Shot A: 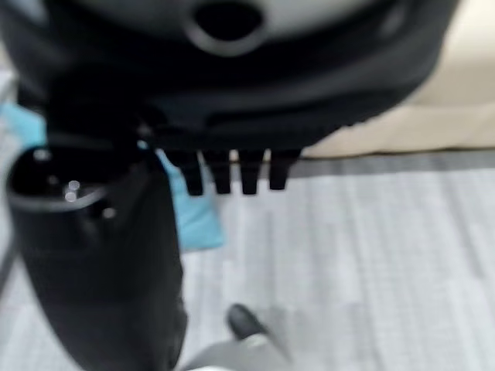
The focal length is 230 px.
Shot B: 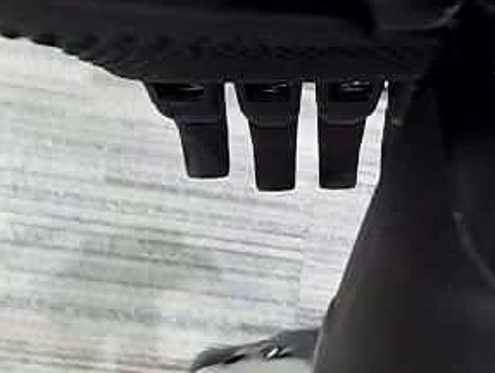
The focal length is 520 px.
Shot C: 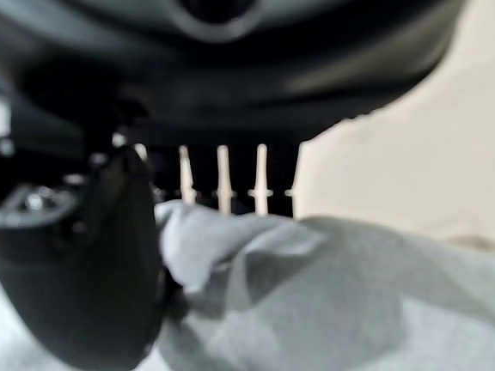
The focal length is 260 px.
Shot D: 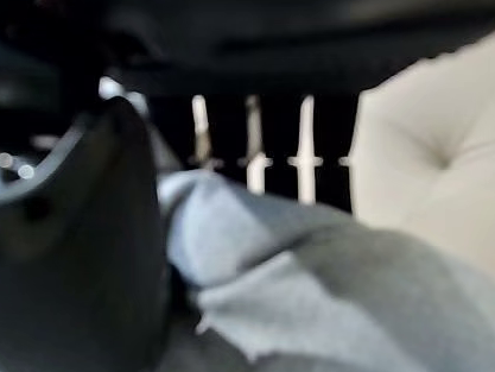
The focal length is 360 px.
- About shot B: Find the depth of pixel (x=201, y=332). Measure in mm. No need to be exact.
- ~656 mm
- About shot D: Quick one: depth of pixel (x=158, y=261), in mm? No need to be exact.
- ~91 mm
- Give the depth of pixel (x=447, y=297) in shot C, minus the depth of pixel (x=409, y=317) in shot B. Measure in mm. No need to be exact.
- 47 mm
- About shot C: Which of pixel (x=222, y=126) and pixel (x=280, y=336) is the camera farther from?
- Pixel (x=280, y=336)
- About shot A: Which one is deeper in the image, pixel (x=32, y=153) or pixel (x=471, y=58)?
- Pixel (x=471, y=58)
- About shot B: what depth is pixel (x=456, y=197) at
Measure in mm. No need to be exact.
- ~63 mm
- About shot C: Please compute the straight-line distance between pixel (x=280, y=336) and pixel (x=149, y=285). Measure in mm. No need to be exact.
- ~56 mm
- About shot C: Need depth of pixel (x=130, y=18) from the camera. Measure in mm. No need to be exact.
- ~43 mm
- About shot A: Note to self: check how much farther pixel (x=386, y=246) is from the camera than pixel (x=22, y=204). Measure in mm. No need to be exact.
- ~532 mm
